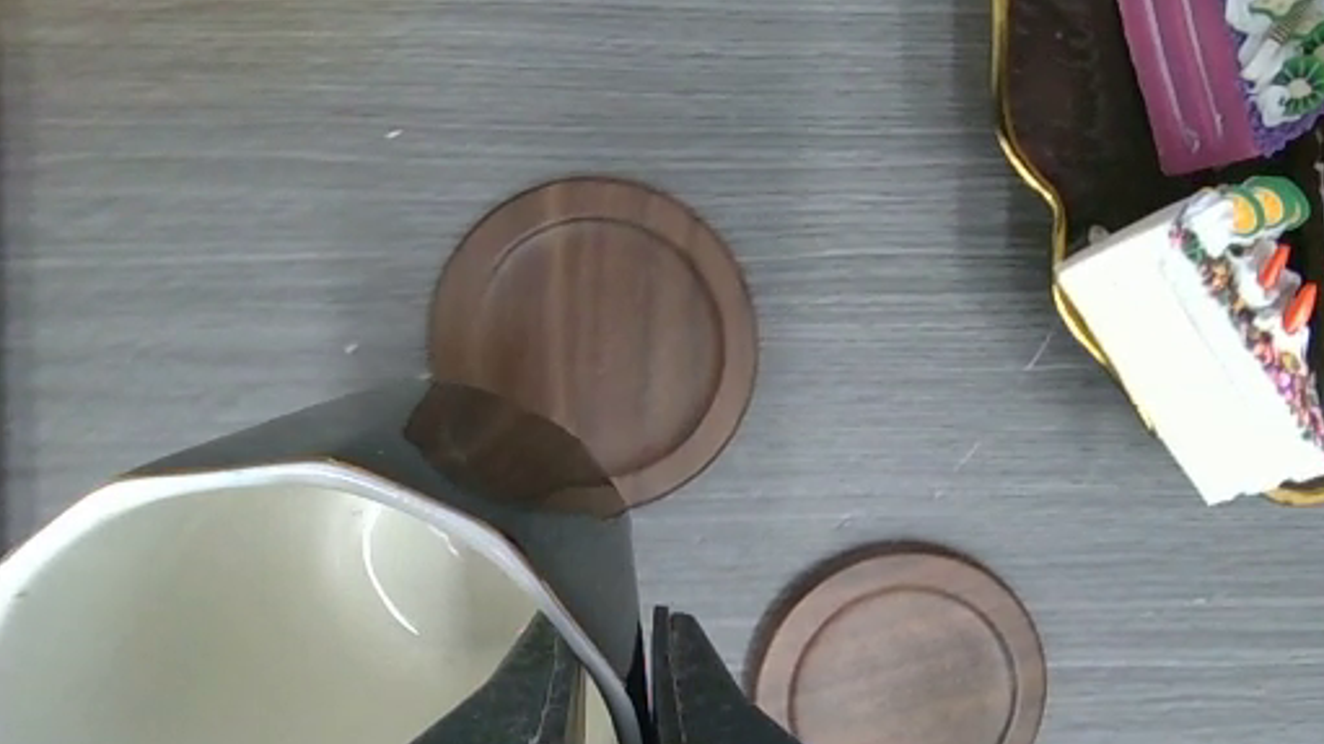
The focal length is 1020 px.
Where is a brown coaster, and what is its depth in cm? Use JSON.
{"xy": [594, 307], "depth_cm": 27.3}
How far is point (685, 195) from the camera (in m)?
0.276
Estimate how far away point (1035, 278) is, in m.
0.287
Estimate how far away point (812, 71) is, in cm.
27.3
